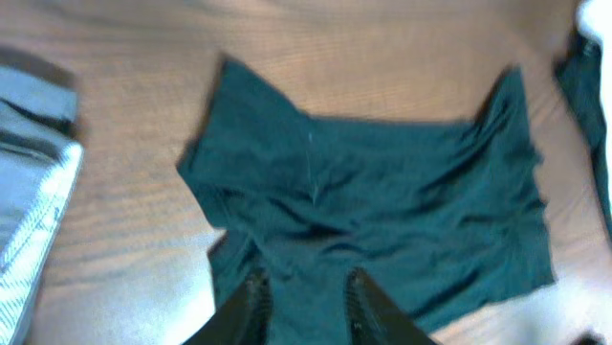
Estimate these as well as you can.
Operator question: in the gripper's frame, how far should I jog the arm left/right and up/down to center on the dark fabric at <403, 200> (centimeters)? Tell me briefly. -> The gripper should go 12.1 cm right and 13.5 cm down.
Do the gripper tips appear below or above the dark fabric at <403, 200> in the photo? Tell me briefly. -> In the photo, the gripper tips are below the dark fabric at <403, 200>.
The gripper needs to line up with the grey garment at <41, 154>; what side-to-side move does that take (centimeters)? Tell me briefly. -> Roughly 18.0 cm left for the grey garment at <41, 154>.
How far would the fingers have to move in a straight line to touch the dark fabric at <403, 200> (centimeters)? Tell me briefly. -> It's 32.7 cm.
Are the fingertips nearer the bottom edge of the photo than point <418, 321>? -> No.
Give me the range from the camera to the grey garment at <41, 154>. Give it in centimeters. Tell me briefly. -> Looks like 20.7 cm.
